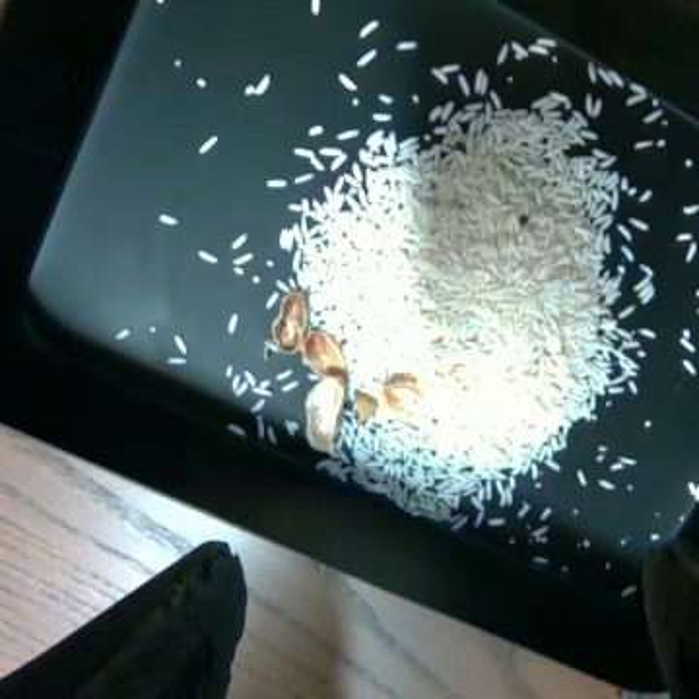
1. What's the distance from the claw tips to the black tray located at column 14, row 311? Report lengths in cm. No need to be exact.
18 cm
